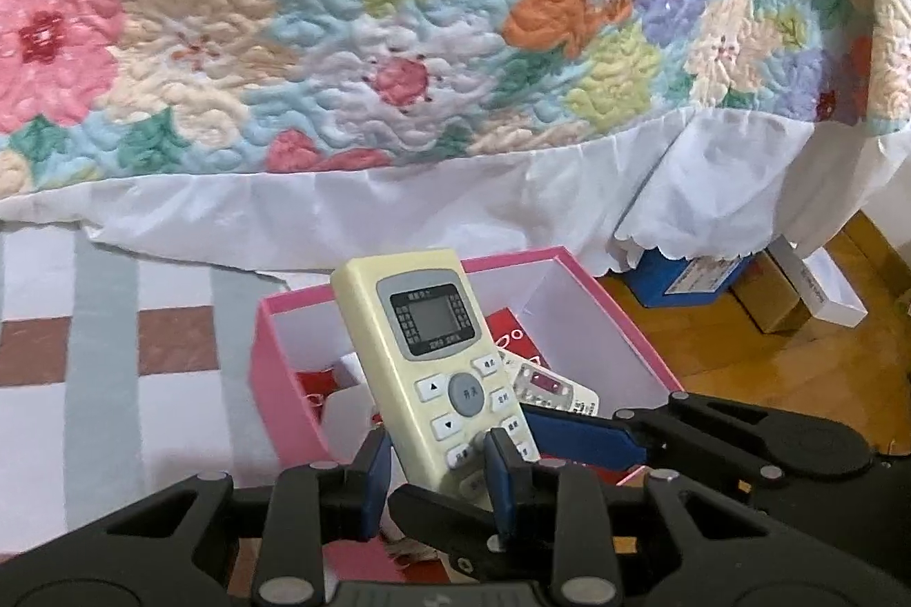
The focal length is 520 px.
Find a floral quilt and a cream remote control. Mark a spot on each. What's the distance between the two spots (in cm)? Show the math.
Floral quilt: at (56, 40), depth ~ 27.5 cm
Cream remote control: at (425, 345), depth ~ 14.8 cm
Difference across the image ~ 36.5 cm
Depth difference = 27.5 - 14.8 = 12.7 cm
Total distance = sqrt(difference across the image**2 + depth difference**2) = sqrt(36.5**2 + 12.7**2) = 38.6 cm
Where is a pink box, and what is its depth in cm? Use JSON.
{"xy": [586, 336], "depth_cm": 45.4}
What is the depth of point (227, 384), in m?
0.38
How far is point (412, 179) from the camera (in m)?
0.44
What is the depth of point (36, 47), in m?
0.27
